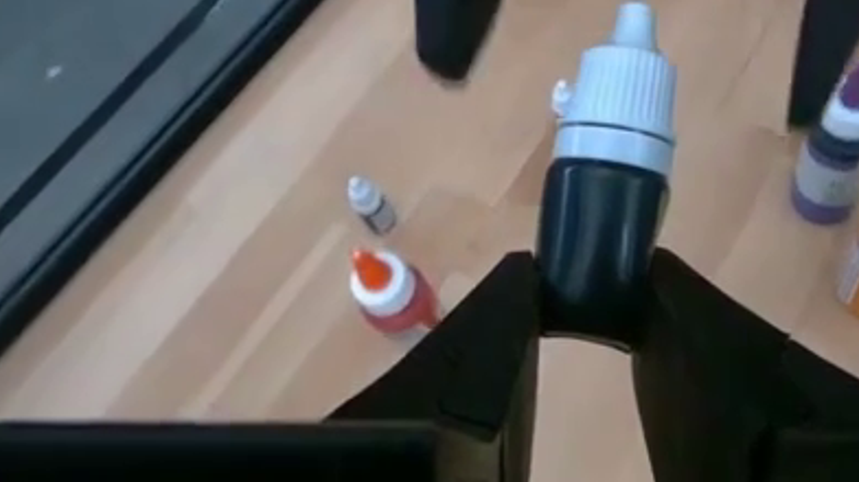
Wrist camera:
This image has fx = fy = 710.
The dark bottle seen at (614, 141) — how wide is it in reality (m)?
0.017 meters
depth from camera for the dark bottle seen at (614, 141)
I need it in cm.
Around 10.2 centimeters.
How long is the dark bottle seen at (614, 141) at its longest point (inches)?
Looks like 2.0 inches.
